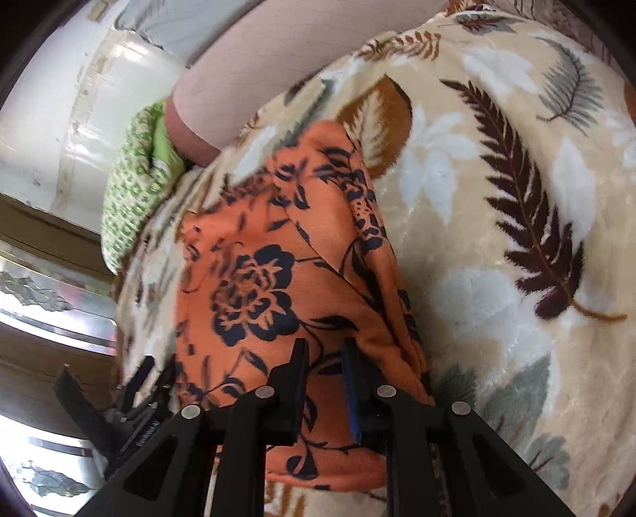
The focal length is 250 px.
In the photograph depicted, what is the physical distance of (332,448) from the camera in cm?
9.7

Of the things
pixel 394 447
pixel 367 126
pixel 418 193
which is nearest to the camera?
pixel 394 447

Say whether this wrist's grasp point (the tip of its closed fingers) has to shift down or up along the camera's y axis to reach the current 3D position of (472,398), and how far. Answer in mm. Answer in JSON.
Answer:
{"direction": "down", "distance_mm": 23}

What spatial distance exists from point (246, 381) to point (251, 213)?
128mm

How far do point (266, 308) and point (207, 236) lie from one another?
0.502ft

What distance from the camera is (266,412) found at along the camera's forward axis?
0.071m

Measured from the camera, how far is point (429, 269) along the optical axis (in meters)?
0.141

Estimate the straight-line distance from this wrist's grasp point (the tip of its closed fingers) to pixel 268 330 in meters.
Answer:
0.033

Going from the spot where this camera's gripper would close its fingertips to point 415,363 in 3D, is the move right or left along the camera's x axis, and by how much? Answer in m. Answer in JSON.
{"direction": "right", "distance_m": 0.042}

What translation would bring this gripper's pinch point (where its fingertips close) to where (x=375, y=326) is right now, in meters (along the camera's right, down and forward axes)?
(0.023, -0.016, -0.021)

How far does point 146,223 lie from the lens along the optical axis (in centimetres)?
50.2

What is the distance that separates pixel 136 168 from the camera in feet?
1.371

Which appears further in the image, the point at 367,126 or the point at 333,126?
the point at 367,126

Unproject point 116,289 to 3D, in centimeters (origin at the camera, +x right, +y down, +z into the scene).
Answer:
(-64.7, 2.8, 56.3)

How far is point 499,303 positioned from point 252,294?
5.66 inches

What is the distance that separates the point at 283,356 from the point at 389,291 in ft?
0.215

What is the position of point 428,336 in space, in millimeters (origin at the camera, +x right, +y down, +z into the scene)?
(60, 32, 127)

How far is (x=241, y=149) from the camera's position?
37.0 cm

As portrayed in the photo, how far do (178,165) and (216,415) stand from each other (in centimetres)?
61.8

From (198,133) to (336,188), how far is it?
1.612ft

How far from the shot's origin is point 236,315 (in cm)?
14.9

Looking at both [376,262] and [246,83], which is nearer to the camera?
[376,262]

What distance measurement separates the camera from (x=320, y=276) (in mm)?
124

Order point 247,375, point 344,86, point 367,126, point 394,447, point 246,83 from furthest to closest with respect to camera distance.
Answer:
point 246,83
point 344,86
point 367,126
point 247,375
point 394,447

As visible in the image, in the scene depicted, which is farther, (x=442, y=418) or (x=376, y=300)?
(x=376, y=300)

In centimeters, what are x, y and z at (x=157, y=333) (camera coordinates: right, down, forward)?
(-30.7, 9.9, 37.1)

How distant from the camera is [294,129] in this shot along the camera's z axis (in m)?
0.281
